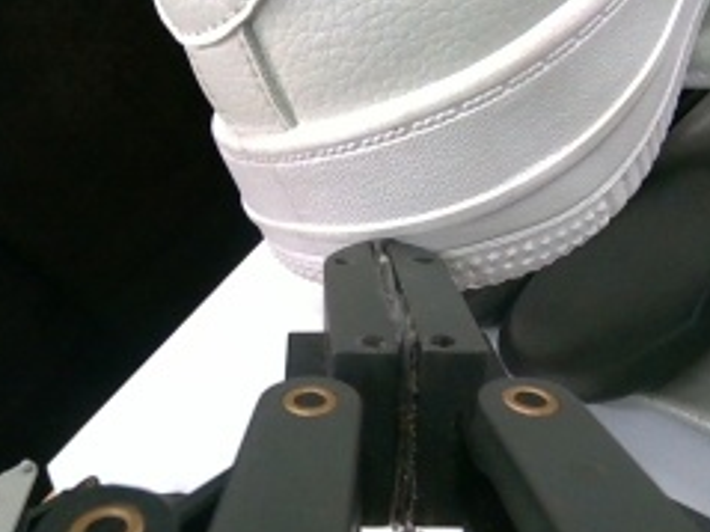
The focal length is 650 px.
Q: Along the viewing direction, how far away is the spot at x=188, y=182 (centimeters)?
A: about 127.6 centimeters
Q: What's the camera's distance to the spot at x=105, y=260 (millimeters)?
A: about 1220 millimeters
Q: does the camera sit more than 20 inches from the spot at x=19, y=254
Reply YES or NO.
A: YES
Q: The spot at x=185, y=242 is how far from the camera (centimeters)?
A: about 130.2 centimeters
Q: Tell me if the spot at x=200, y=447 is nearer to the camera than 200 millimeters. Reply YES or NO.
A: NO
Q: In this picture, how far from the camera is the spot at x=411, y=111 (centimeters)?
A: about 9.7 centimeters
